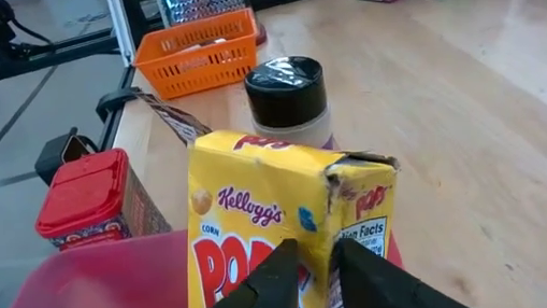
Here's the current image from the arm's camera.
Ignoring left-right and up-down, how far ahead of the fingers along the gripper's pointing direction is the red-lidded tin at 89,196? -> 3.5 inches.
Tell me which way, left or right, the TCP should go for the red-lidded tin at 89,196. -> Left.
